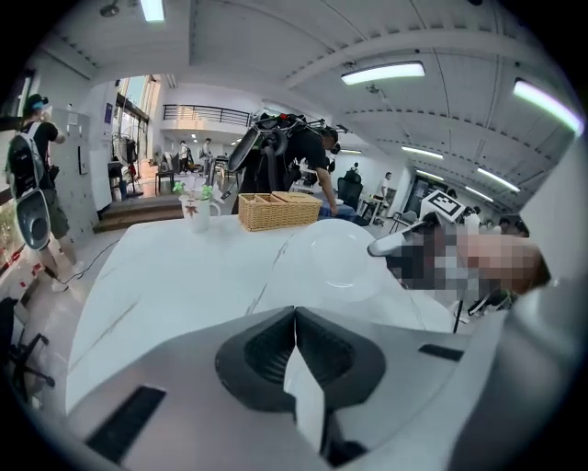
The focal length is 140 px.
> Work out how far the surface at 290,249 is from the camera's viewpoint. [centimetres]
Around 37.0 centimetres.
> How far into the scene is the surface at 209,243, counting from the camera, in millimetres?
Around 323 millimetres.
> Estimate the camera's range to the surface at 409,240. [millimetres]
Around 172 millimetres.
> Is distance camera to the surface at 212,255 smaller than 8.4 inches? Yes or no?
No.
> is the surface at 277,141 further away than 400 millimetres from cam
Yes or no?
Yes.
